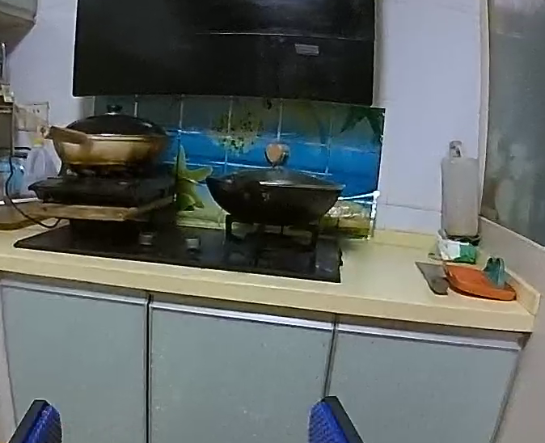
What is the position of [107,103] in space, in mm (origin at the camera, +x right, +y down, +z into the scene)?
(-499, -376, 1462)

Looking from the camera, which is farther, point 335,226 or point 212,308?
point 335,226

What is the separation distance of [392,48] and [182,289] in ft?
3.021

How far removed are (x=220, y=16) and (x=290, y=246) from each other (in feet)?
2.105

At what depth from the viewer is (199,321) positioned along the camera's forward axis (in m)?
0.935

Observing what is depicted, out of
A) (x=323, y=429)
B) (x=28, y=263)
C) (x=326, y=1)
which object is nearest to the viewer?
(x=323, y=429)

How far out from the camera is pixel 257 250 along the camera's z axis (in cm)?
114.6

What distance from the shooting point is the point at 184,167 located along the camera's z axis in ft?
4.825

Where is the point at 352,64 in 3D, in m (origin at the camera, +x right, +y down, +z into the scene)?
(0.219, -0.411, 1.253)

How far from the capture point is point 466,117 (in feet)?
4.418

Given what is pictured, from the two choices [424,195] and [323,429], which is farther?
[424,195]

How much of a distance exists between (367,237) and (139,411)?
79.8 centimetres

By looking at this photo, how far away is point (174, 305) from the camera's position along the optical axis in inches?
36.95

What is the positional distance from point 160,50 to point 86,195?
488 mm

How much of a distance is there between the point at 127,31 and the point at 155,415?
3.352ft

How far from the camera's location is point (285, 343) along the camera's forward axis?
0.919 meters

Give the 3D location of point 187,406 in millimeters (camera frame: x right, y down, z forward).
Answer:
(-170, 379, 966)

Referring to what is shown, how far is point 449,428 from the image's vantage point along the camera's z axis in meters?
0.901

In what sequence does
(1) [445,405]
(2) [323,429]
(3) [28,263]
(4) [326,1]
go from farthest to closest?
(4) [326,1] > (3) [28,263] > (1) [445,405] > (2) [323,429]

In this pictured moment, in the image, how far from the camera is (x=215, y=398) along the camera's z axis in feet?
3.138

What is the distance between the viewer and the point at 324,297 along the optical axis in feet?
2.947

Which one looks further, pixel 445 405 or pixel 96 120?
pixel 96 120

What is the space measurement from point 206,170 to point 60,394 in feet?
2.502
